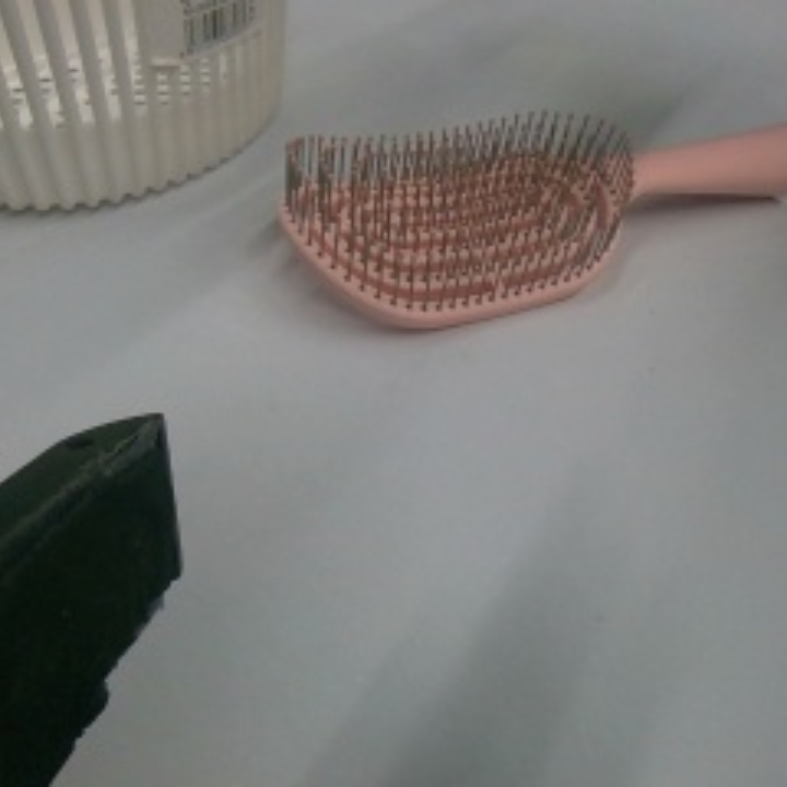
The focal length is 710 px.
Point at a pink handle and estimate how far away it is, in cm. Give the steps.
Position in the image: (755, 162)
Endpoints: (725, 140), (726, 196)
Size in the image = sqrt((726 - 725)^2 + (196 - 140)^2) = 56 px
Physical size ≈ 2.1 cm
Distance = focal length * physical size / size in the image = 710 * 2.1 / 56 = 26.6 cm
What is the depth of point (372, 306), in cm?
20.9
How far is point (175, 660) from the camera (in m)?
0.15
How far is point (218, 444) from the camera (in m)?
0.18
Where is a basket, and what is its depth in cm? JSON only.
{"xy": [40, 106], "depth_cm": 19.7}
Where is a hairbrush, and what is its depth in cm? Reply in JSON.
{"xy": [450, 221], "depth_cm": 24.1}
